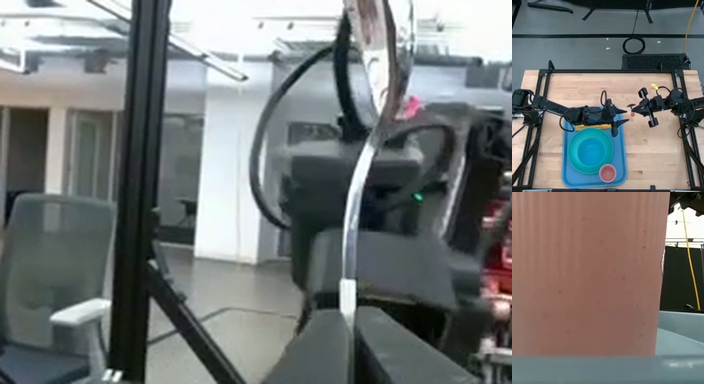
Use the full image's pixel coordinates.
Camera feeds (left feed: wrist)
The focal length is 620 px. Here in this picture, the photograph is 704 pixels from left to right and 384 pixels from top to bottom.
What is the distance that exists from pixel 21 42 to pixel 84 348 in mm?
3509

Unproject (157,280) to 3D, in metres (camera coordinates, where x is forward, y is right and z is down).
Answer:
(0.684, -0.108, 0.099)

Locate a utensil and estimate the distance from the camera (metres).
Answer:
[379, 42], 0.119 metres

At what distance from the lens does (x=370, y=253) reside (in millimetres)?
203

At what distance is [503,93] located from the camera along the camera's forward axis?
186.39 inches

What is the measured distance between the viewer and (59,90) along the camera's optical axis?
4941 millimetres

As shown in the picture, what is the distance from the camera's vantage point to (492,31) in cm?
458.9

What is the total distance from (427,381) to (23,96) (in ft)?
17.319

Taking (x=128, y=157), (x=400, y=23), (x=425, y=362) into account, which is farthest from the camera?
(x=128, y=157)

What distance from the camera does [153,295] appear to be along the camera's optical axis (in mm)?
688

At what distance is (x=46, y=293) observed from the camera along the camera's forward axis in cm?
228.2

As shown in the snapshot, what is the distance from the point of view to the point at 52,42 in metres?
4.915

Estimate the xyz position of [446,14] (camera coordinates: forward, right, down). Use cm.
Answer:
(442.2, 136.7, -126.6)

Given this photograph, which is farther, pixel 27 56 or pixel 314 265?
pixel 27 56

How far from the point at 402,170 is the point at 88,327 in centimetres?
189.9

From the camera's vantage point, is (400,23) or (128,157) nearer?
(400,23)

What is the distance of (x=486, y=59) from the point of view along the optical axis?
4.825m

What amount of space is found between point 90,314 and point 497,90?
3.877 m
